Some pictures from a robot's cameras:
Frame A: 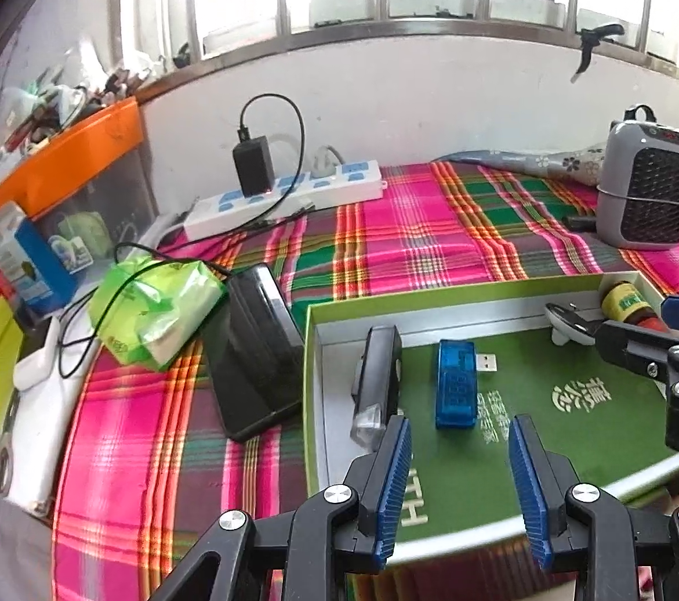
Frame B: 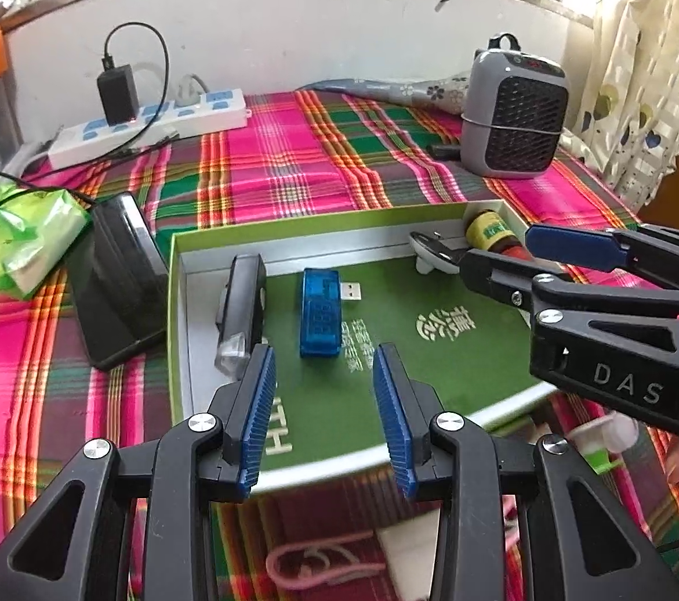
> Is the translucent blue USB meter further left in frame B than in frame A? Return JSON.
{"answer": "yes"}
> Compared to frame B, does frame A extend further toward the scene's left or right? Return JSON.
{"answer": "left"}
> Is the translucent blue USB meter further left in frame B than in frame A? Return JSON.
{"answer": "yes"}
